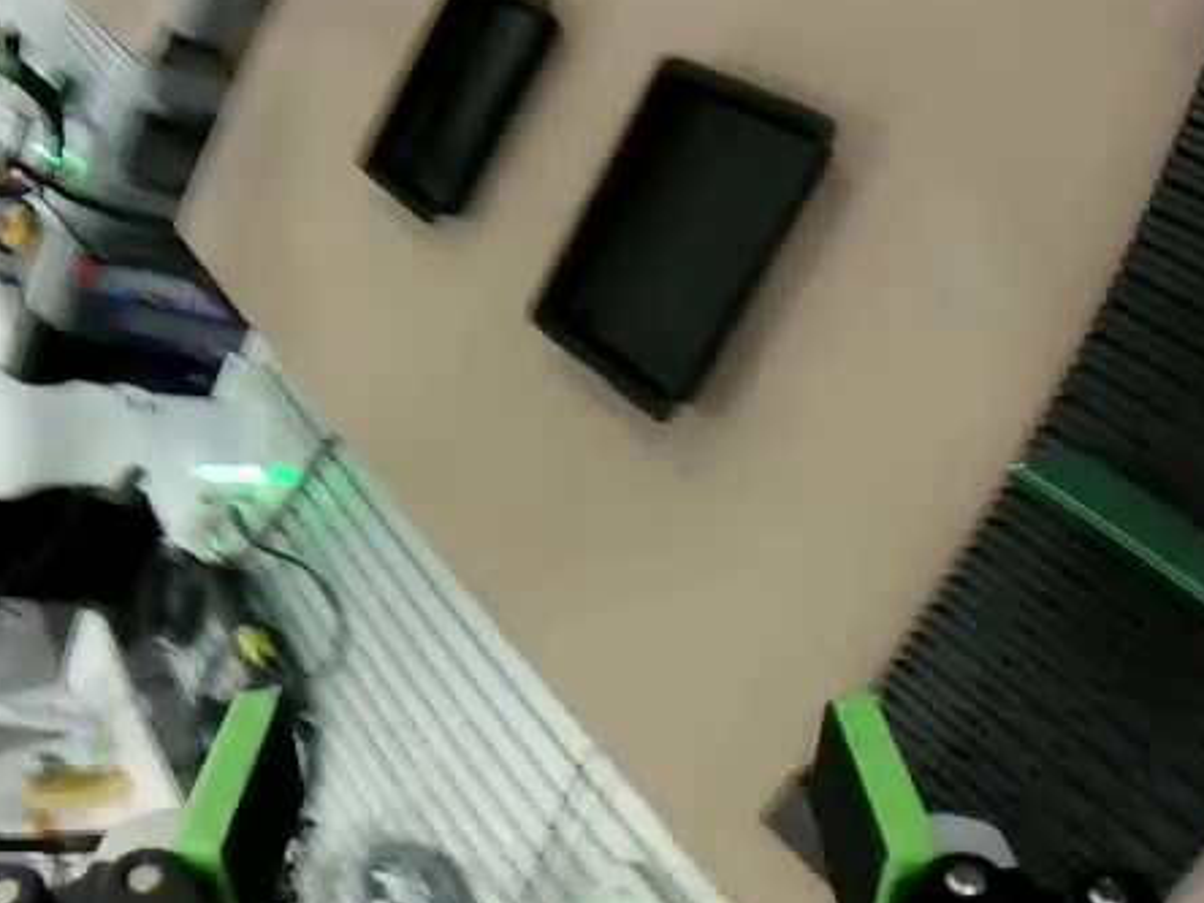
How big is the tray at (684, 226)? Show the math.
True size ≈ 18.9 cm
Edges: (604, 376), (758, 89)
Apparent size = sqrt((758 - 604)^2 + (376 - 89)^2) = 326 px
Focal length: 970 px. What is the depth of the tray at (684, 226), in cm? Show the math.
Distance from the camera = focal length * true size / apparent size = 970 * 18.9 / 326 = 56.2 cm
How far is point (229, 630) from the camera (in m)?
1.072
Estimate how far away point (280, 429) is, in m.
1.099
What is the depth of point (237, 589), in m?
1.111
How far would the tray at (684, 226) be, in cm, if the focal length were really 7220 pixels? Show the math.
Distance from the camera = focal length * true size / apparent size = 7220 * 18.9 / 326 = 418.6 cm
